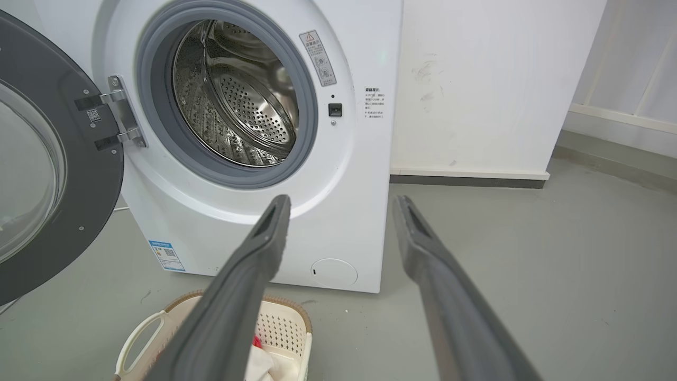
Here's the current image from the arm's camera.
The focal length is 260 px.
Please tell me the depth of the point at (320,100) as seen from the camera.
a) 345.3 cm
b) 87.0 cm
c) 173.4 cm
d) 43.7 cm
d
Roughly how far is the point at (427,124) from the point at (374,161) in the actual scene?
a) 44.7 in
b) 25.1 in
b
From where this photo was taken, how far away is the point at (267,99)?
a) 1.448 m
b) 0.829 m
b
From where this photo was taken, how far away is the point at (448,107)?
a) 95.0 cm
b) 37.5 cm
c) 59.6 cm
a
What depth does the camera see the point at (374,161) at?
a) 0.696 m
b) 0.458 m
b
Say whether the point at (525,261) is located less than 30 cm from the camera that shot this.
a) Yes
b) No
b
